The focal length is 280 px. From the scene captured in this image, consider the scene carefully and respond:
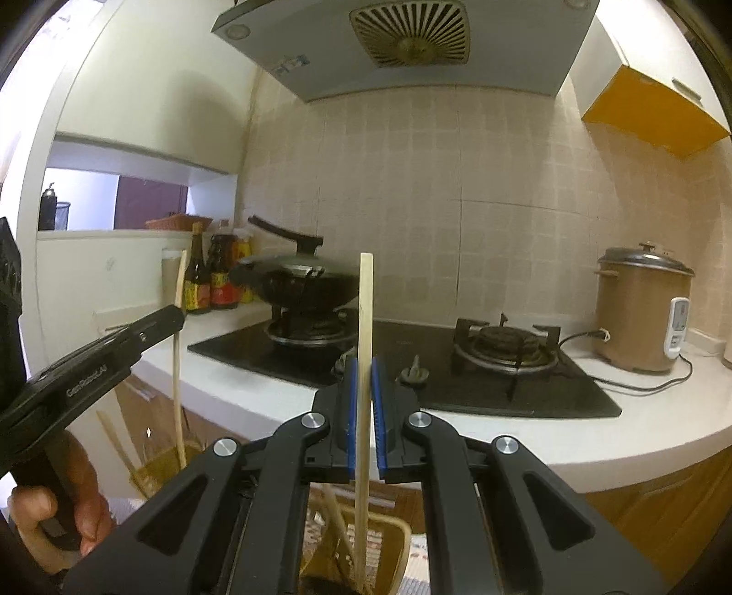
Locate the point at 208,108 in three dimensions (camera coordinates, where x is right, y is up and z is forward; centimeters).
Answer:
(-56.3, 68.1, 72.8)

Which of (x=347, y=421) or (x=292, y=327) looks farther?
(x=292, y=327)

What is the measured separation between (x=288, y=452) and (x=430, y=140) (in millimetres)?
888

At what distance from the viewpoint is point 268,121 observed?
0.912 m

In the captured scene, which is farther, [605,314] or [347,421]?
[605,314]

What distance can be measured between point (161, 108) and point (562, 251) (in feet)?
4.235

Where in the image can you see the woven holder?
(393, 544)

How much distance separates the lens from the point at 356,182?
84.0 centimetres

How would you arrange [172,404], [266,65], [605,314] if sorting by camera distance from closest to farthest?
1. [172,404]
2. [605,314]
3. [266,65]

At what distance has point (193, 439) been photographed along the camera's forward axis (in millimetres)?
393

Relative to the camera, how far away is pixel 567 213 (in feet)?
2.123

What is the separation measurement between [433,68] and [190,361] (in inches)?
39.83

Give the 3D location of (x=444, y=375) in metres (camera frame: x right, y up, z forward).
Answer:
(0.123, -0.122, 0.415)

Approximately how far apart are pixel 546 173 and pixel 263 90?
3.708ft

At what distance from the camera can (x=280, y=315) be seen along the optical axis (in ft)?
2.194

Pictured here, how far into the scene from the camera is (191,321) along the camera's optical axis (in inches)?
25.96

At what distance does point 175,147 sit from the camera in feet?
2.158

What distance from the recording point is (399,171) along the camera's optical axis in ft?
2.604
